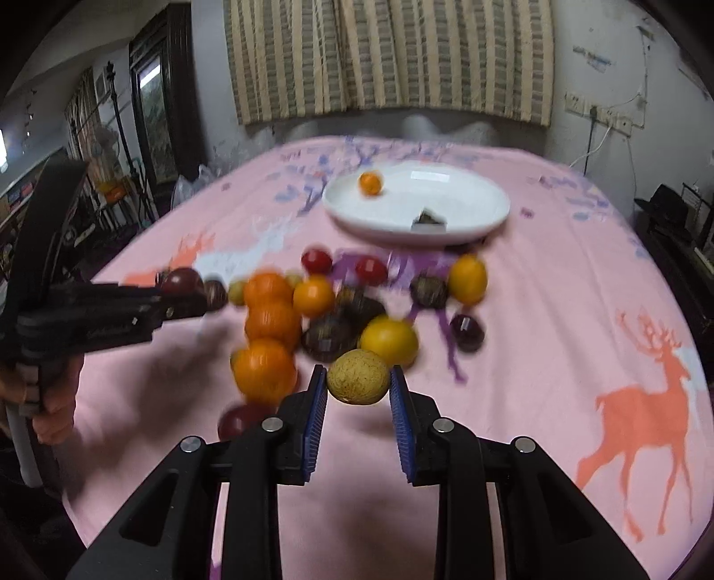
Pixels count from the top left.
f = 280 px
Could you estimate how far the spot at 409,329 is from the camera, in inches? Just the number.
7
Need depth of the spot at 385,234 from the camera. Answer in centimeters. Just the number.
28
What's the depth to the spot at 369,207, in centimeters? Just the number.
37
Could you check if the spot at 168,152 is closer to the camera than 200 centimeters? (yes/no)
Yes
